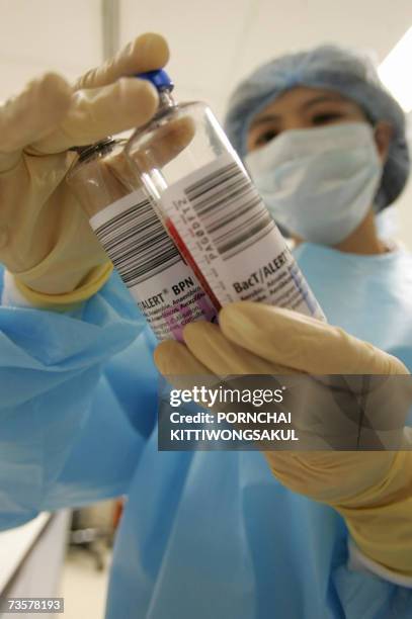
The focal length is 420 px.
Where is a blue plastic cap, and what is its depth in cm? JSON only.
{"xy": [158, 79], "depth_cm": 18.0}
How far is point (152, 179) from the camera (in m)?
0.193
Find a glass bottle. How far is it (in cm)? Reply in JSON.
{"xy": [214, 207], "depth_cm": 17.5}
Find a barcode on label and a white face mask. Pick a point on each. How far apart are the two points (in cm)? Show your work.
Barcode on label: at (230, 209), depth ≈ 17.7 cm
White face mask: at (319, 179), depth ≈ 41.5 cm
Offset in the image plane ≈ 13.4 cm
Depth offset = 41.5 − 17.7 = 23.8 cm
Total distance = √(offset in the image plane² + depth offset²) = √(13.4² + 23.8²) = 27.3 cm
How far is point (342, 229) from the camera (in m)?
0.439
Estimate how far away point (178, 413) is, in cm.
25.7
